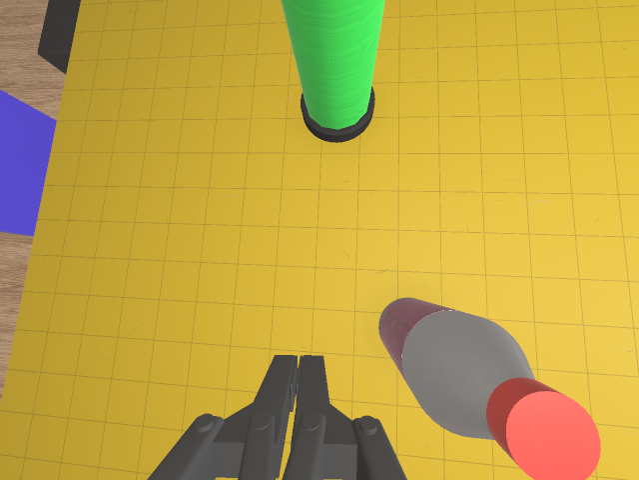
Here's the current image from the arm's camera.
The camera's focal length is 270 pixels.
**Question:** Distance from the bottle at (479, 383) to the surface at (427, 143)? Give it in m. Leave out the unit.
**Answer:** 0.277

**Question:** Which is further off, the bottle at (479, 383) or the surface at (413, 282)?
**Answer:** surface at (413, 282)

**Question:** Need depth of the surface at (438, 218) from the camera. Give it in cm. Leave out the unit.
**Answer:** 30.6

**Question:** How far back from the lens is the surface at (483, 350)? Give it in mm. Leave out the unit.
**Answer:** 129

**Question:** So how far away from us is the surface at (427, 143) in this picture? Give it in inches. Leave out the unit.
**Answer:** 12.6

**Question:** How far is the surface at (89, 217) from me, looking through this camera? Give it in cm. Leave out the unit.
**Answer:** 34.7

